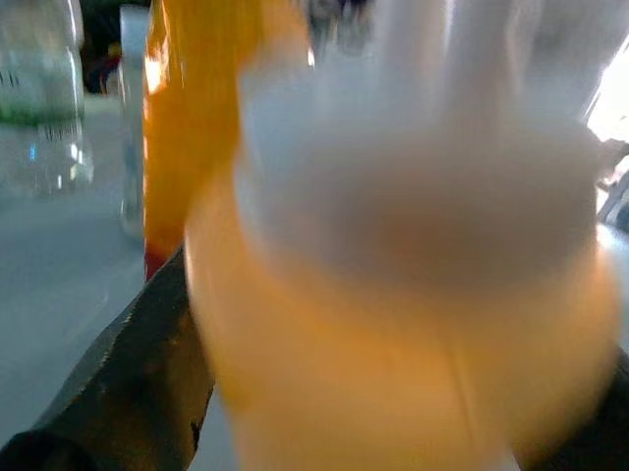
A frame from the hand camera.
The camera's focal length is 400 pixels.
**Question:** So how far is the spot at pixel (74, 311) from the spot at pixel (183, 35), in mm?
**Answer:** They're about 154 millimeters apart.

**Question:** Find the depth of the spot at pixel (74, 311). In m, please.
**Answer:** 0.202 meters, roughly.

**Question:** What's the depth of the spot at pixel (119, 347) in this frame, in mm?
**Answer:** Depth: 57 millimeters.

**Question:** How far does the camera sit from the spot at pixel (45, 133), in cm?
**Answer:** I'd estimate 26.0 centimeters.

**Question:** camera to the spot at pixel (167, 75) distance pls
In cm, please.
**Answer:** Roughly 12.8 centimeters.

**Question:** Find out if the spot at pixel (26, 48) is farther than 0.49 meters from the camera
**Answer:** no

